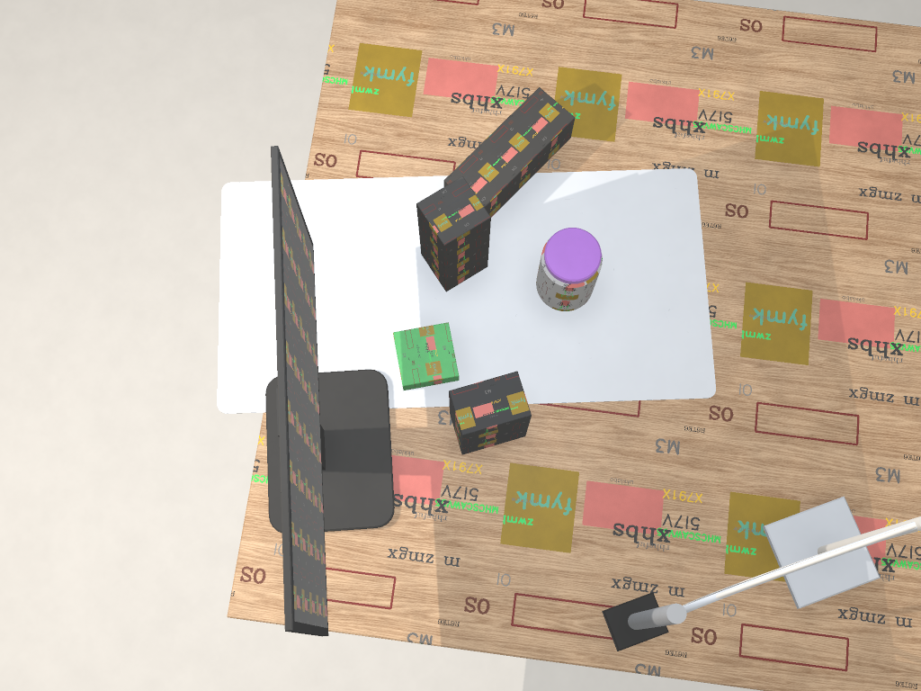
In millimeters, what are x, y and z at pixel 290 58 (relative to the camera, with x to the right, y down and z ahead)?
(-363, -612, 2501)

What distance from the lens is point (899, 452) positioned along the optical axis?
1618 mm

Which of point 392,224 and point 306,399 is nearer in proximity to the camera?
point 306,399

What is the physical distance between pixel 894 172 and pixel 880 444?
1.341 feet

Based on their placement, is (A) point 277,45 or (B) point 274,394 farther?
(A) point 277,45

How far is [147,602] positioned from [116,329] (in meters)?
0.54

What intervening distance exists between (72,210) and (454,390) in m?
1.26

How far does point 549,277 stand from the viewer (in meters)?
1.56

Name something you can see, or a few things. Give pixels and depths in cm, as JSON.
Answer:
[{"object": "box", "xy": [425, 356], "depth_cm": 162.1}]

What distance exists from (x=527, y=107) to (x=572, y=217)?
0.17 metres

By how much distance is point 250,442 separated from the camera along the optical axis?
2.29 m

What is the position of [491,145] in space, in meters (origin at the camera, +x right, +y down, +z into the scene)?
(0.044, -0.282, 1.656)

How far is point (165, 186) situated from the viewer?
2.43 metres

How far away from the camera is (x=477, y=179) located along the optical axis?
1.64m

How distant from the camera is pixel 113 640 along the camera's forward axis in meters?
2.19

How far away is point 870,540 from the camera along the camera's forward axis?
4.144 feet

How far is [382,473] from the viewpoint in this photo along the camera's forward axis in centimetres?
159.9

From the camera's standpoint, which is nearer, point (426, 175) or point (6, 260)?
point (426, 175)
